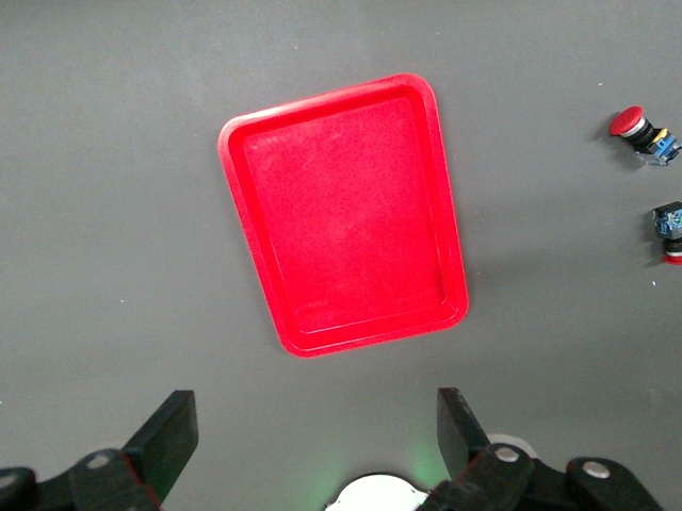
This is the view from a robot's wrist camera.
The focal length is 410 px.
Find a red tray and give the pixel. (347, 213)
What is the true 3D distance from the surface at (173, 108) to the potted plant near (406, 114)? not in the image
